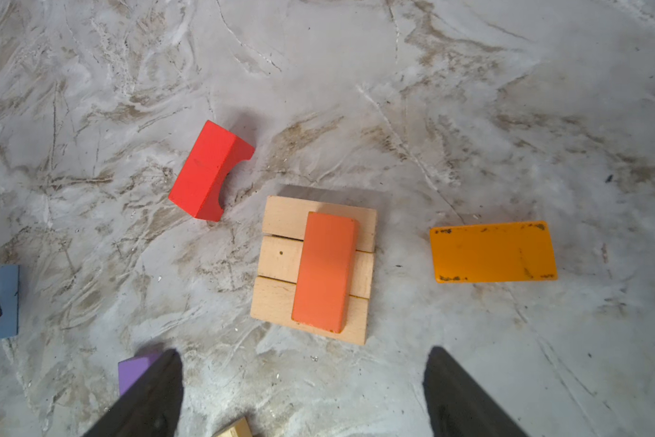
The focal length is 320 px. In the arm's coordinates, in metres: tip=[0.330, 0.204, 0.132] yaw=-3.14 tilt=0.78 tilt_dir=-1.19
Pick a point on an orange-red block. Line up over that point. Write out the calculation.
Orange-red block: at (323, 269)
Spot straight below the gripper: (361, 316)
Gap right in the image: about -0.018 m
Gap up in the image: about 0.025 m
Image right, in the arm's axes = (cos(yaw), sin(yaw)) = (cos(-3.14), sin(-3.14)) = (-1.000, -0.002)
Image up, in the arm's axes = (-sin(yaw), cos(yaw)) = (0.002, -1.000)
Move = gap right * image right + gap up * image up = -0.018 * (-1.000, -0.002) + 0.025 * (0.002, -1.000) = (0.018, -0.025) m
New position = tip + move = (0.330, 0.204) + (0.018, -0.025) = (0.348, 0.179) m
Length of the move = sqrt(0.018^2 + (-0.025)^2) = 0.031 m
Lined up before the move (within 0.02 m)? 0.031 >= 0.02, so no
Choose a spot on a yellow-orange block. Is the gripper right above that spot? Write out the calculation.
Yellow-orange block: at (493, 252)
Spot straight below the gripper: (361, 316)
Gap right in the image: about 0.073 m
Gap up in the image: about 0.033 m
Image right, in the arm's axes = (cos(yaw), sin(yaw)) = (cos(-3.14), sin(-3.14)) = (-1.000, -0.002)
Image up, in the arm's axes = (-sin(yaw), cos(yaw)) = (0.002, -1.000)
Move = gap right * image right + gap up * image up = 0.073 * (-1.000, -0.002) + 0.033 * (0.002, -1.000) = (-0.073, -0.033) m
New position = tip + move = (0.330, 0.204) + (-0.073, -0.033) = (0.257, 0.171) m
Length of the move = sqrt((-0.073)^2 + (-0.033)^2) = 0.080 m
Lined up (within 0.02 m)? 0.080 >= 0.02, so no
